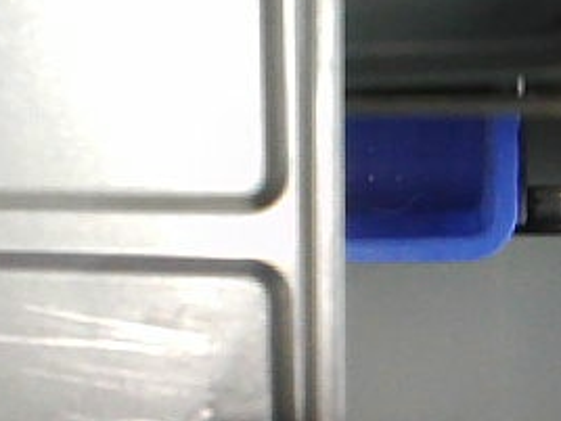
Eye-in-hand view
Input: Hey, which is nearer the camera, pixel (559, 319) or pixel (319, 139)?
Output: pixel (319, 139)
Input: From the camera's point of view, is pixel (63, 388) more than 30cm away?
Output: no
Input: So how far is pixel (559, 319) from pixel (319, 139)?
Output: 91cm
Input: Is the gap between the camera and pixel (32, 373) smaller than 20cm?
Output: yes
Input: What's the 3D distance pixel (283, 42) to pixel (202, 57)?
Output: 1cm
